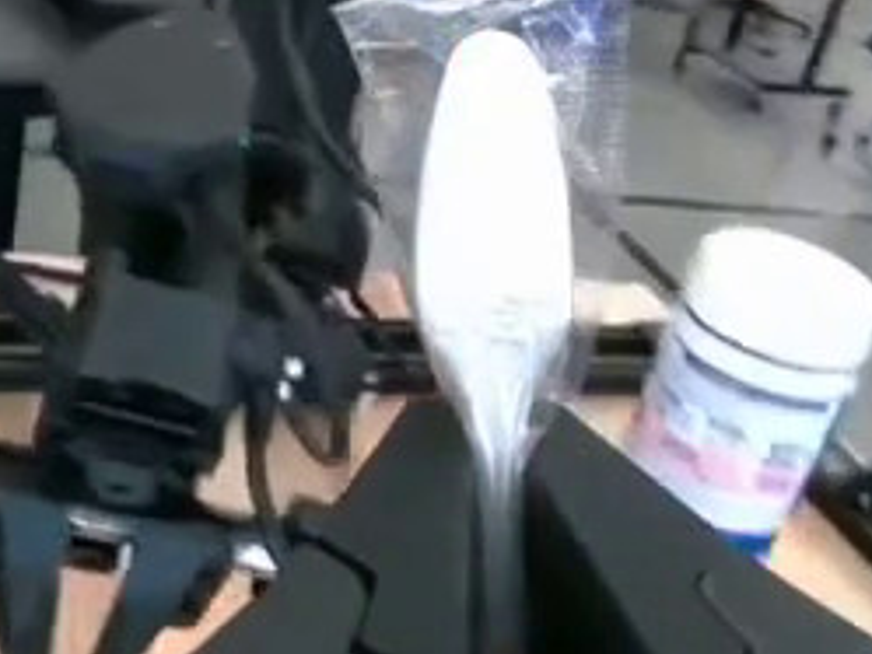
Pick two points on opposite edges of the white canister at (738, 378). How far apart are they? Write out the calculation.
Physical size ≈ 10.1 cm
Opposite edges: (664, 344), (836, 423)
Size in pixels = √((836 − 664)² + (423 − 344)²) = 189 px
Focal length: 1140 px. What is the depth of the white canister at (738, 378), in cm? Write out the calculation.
Distance from the camera = focal length × physical size / size in pixels = 1140 × 10.1 / 189 = 60.9 cm
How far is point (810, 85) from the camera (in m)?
5.318
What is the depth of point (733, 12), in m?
5.361
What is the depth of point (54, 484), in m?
0.344
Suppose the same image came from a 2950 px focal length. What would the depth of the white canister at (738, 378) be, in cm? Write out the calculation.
Distance from the camera = focal length × physical size / size in pixels = 2950 × 10.1 / 189 = 157.6 cm
